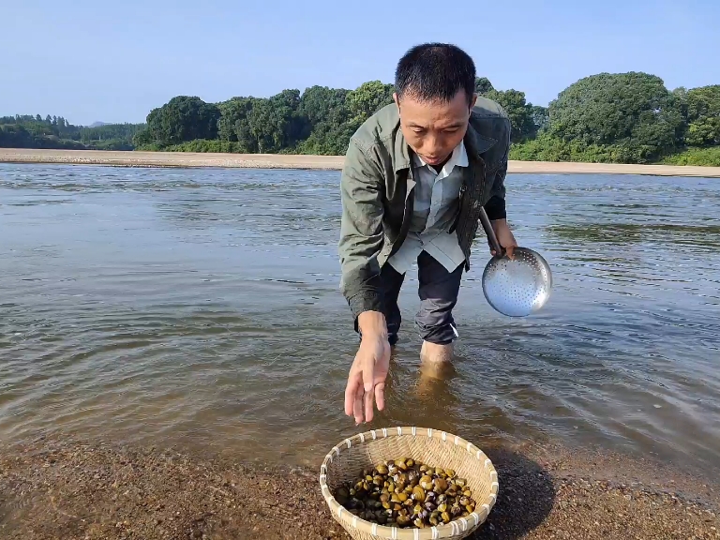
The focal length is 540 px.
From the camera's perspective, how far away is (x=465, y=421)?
318cm

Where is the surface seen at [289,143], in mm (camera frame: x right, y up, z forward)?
(-8376, 14926, 64247)

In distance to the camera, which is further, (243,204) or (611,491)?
(243,204)

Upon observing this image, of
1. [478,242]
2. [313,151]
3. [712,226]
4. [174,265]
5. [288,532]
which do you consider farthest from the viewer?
[313,151]

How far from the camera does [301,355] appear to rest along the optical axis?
160 inches

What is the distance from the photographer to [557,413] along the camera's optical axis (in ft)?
10.8

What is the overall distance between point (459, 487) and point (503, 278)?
5.37ft

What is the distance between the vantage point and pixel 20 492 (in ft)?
7.98

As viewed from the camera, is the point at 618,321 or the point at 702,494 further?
the point at 618,321

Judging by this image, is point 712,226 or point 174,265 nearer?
point 174,265

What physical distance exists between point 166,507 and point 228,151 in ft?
206

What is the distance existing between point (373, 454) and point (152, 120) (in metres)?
75.1

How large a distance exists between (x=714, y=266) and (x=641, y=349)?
4110mm

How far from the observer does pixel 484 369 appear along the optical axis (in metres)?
3.88

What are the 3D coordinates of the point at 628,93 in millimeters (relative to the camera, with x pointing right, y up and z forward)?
(27331, 17994, 55280)

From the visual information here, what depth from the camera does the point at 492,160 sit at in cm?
292

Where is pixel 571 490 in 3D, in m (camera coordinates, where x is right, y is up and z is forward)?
(0.99, -1.04, 2.56)

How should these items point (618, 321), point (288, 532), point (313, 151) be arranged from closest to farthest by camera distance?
point (288, 532) → point (618, 321) → point (313, 151)

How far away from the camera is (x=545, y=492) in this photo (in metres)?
2.54

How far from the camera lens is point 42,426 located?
9.81 ft

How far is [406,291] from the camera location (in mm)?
6008

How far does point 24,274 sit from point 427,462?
5.36 m

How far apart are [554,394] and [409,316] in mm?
1810
